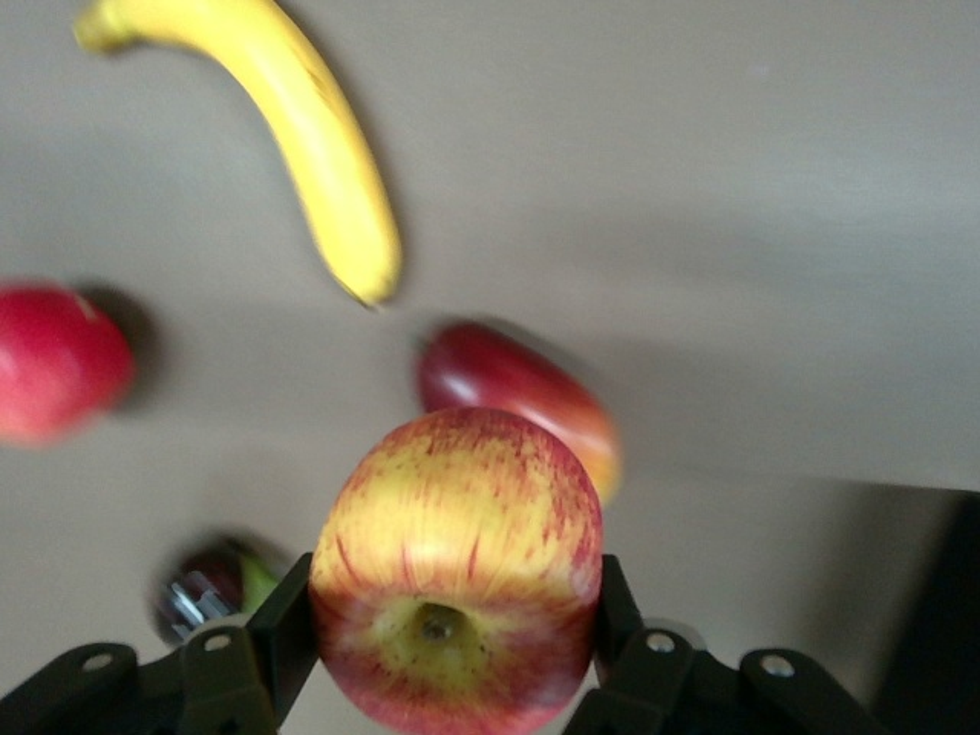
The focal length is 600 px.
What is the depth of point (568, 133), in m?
0.293
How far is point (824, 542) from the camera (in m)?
0.354
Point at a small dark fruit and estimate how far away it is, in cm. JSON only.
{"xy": [205, 582], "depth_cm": 32.3}
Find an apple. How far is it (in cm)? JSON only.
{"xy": [458, 565], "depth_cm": 11.6}
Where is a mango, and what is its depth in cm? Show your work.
Position in the image: (527, 398)
Edges: (422, 350), (619, 452)
Size in pixels = √((619 − 422)² + (452 − 350)²) = 222 px
Real size ≈ 11.3 cm
Depth = focal length × real size / size in pixels = 600 × 11.3 / 222 = 30.5 cm
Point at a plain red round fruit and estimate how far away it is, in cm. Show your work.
Position in the image: (55, 360)
Edges: (67, 290), (67, 431)
Size in pixels = 431 − 290 = 141 px
Real size ≈ 7.0 cm
Depth = focal length × real size / size in pixels = 600 × 7.0 / 141 = 29.8 cm
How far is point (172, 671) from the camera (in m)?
0.110
